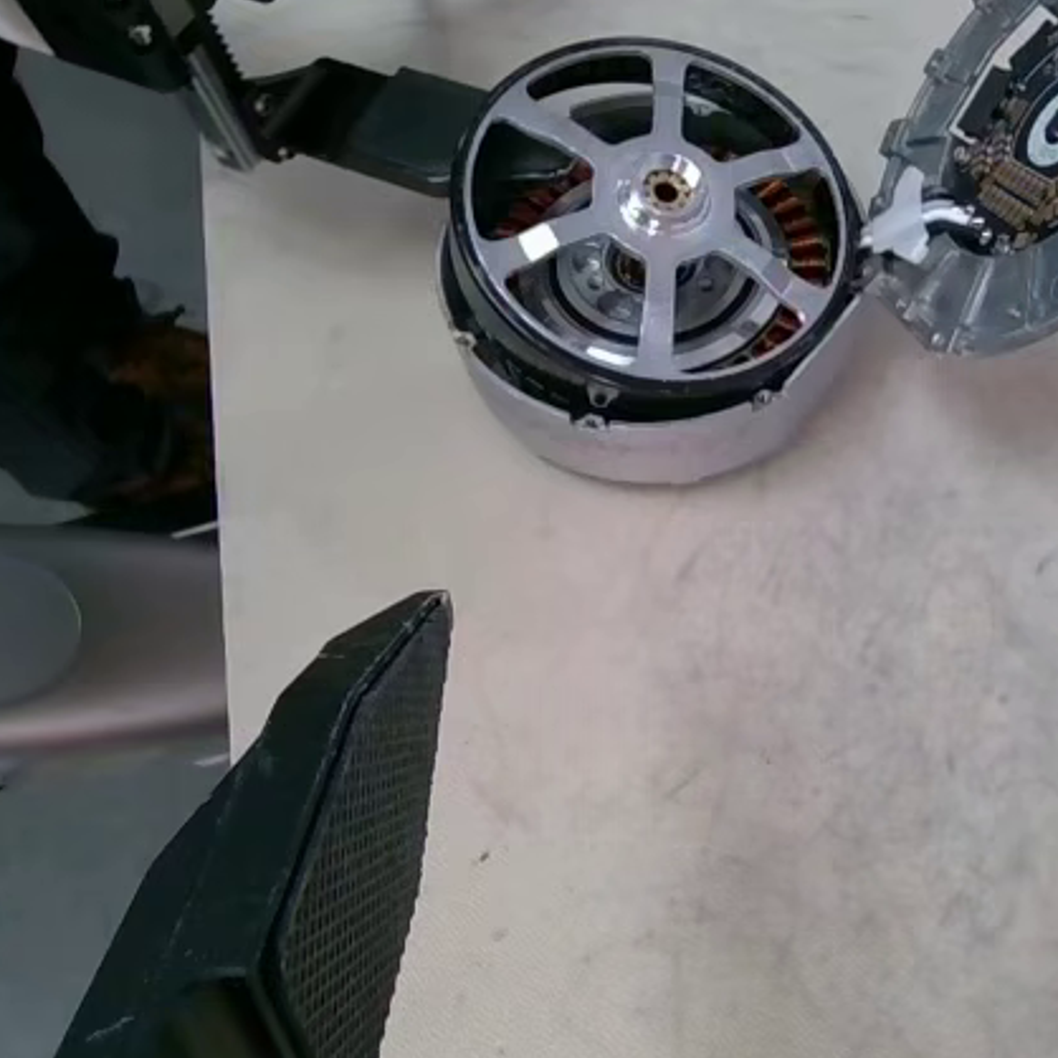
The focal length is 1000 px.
The motor housing measures 8.5 cm across.
The camera sees the spoked rotor at a depth of 20.1 cm.
